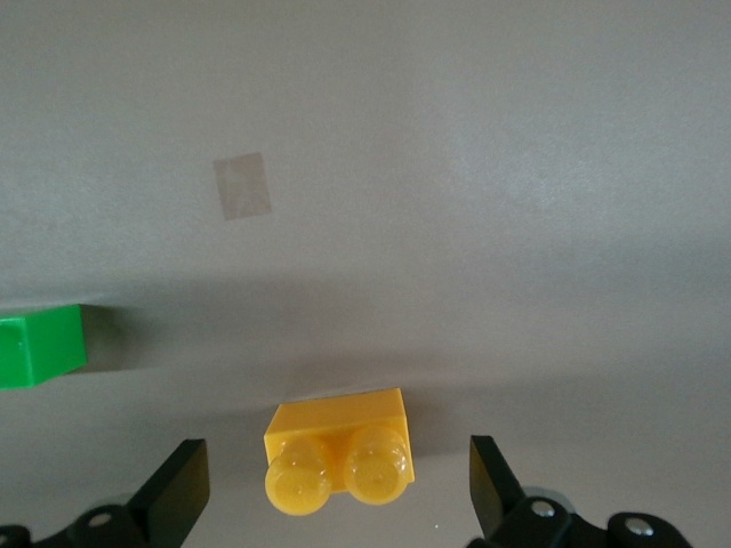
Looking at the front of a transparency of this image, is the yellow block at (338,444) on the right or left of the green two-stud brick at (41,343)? Right.
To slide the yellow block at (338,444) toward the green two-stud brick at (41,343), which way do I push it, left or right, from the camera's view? Left.
